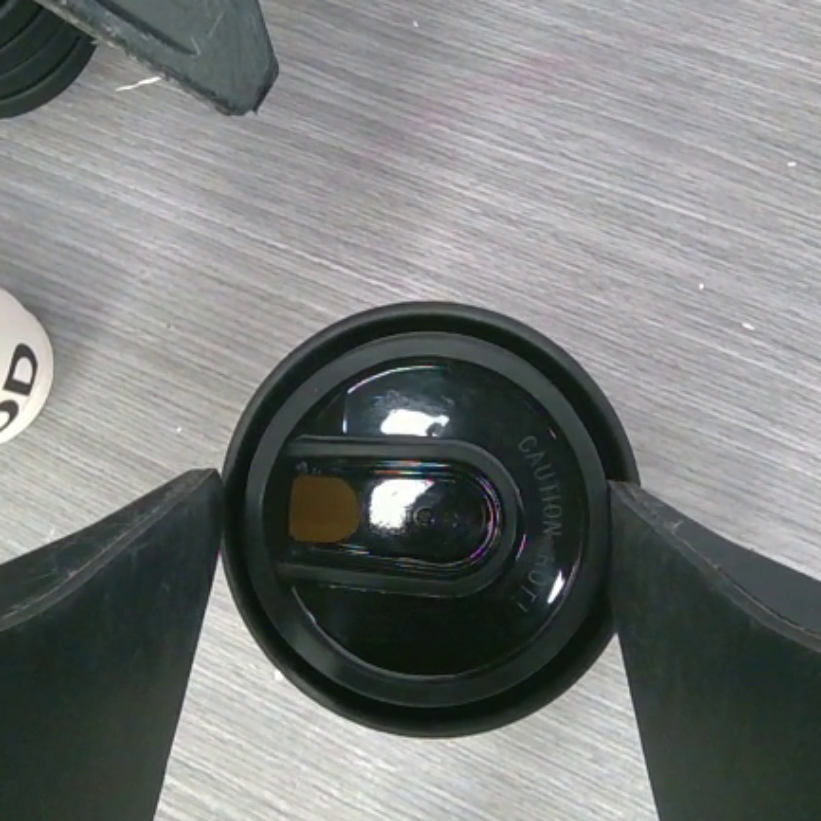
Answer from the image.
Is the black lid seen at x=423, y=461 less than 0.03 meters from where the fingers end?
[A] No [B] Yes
B
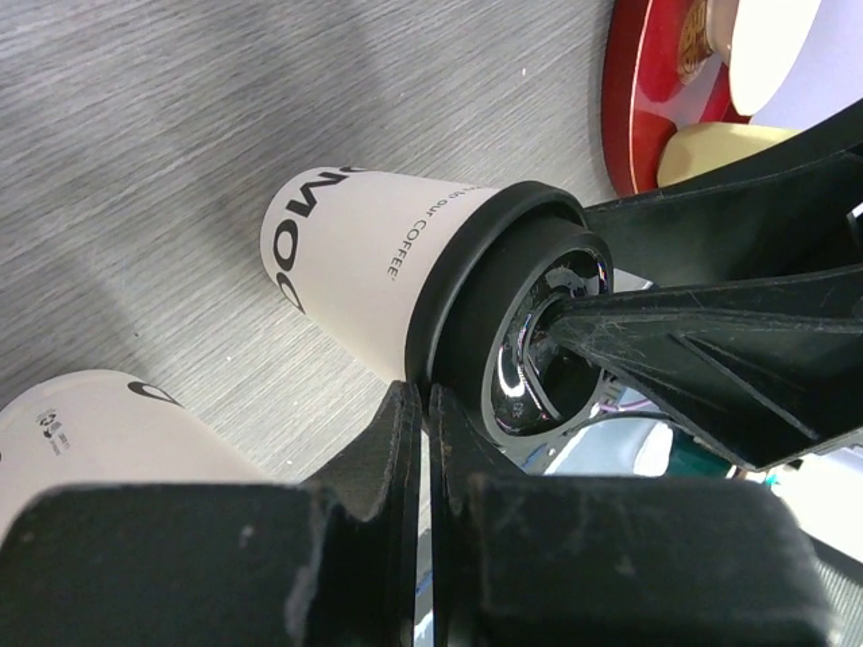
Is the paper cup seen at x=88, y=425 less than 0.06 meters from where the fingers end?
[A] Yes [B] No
B
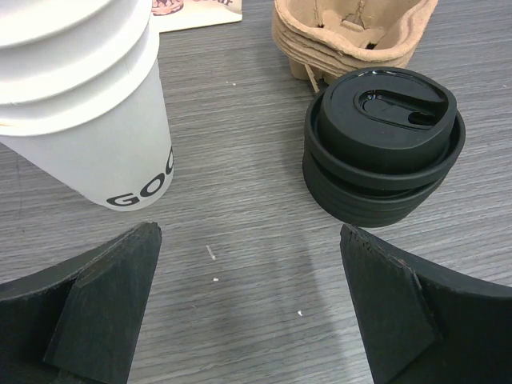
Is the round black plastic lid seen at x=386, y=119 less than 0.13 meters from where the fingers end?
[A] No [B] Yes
B
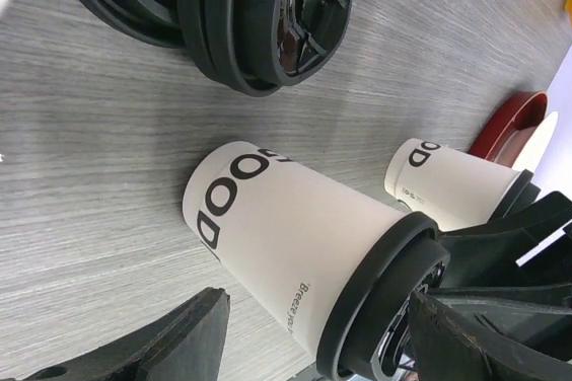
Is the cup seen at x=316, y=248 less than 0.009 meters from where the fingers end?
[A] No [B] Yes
A
